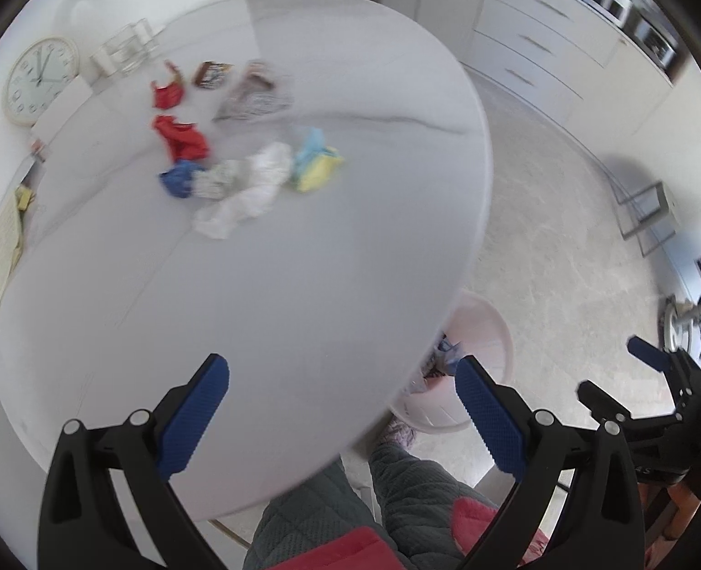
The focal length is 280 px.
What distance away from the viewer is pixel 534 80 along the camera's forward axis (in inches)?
44.31

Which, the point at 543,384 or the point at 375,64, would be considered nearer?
the point at 375,64

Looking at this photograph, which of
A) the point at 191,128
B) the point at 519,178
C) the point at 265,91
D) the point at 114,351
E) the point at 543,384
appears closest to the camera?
the point at 114,351

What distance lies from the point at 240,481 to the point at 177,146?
1.133ft

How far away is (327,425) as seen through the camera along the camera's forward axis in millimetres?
204

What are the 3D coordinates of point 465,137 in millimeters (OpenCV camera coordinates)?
(137, -172, 278)

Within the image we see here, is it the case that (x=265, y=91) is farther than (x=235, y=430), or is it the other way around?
(x=265, y=91)

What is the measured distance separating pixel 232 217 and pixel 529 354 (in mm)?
1153

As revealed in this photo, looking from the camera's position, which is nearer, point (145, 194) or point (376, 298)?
point (376, 298)

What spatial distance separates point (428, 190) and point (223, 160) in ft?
0.73

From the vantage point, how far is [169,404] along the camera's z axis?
0.224 feet

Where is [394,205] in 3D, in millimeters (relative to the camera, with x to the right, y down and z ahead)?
(42, -74, 252)

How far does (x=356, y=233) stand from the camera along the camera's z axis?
0.24 metres

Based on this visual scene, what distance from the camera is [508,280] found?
3.365 ft

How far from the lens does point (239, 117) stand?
0.933 ft

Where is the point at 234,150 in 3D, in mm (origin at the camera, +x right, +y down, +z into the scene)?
(-129, -152, 270)

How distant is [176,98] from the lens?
285 millimetres

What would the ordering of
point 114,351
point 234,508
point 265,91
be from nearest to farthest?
point 234,508, point 114,351, point 265,91

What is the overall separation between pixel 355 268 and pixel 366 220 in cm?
4.7

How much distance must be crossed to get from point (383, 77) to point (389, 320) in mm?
322

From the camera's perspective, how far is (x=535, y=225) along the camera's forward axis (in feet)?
3.60

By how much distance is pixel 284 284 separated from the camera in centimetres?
23.2

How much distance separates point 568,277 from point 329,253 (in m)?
1.32
